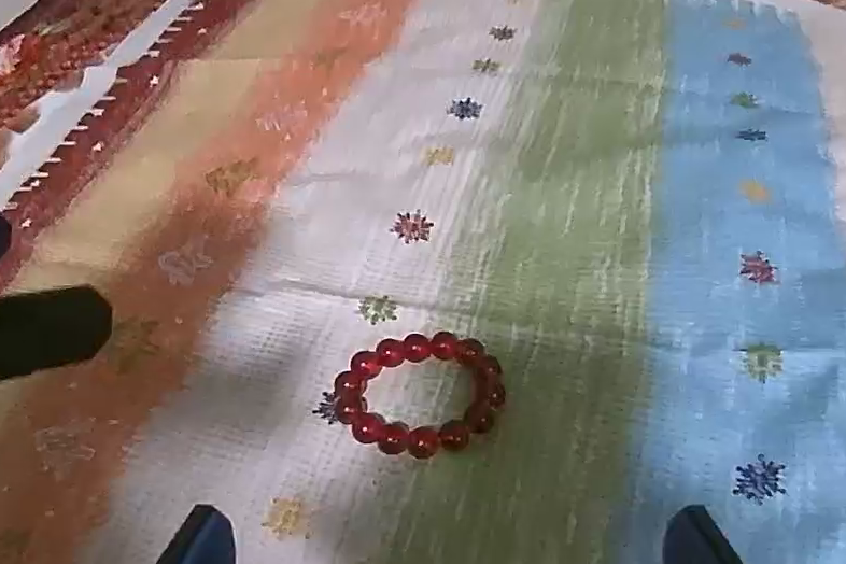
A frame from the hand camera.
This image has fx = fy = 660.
The real-world width of the jewelry located at 396,435 is close to 7.7 cm.
